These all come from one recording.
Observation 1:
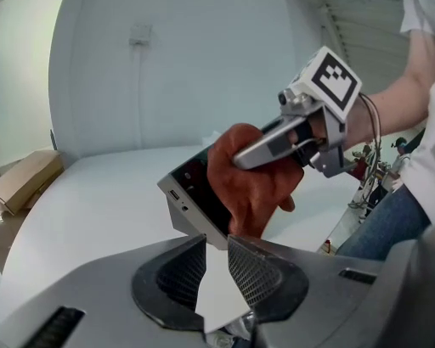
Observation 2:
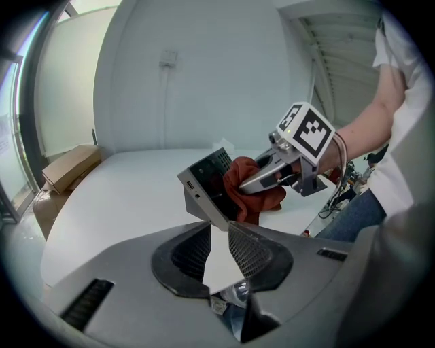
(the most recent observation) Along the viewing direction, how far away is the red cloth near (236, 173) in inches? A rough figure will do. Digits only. 8
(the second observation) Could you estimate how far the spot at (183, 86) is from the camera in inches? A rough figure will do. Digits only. 17
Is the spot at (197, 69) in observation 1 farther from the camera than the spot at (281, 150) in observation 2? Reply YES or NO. YES
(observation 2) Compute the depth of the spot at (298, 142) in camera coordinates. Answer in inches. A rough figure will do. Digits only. 5
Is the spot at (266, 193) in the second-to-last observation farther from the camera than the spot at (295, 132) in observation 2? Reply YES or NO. YES
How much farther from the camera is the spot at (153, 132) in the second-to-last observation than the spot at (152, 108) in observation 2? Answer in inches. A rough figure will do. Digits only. 5
